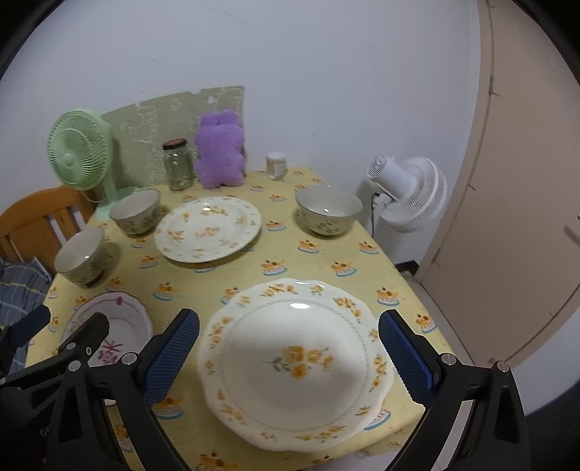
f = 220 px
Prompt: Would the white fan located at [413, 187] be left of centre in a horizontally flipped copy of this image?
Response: Yes

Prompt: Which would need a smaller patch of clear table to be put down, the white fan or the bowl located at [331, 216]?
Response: The bowl

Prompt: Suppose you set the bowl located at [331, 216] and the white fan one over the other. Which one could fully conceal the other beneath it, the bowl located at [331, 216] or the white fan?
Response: The white fan

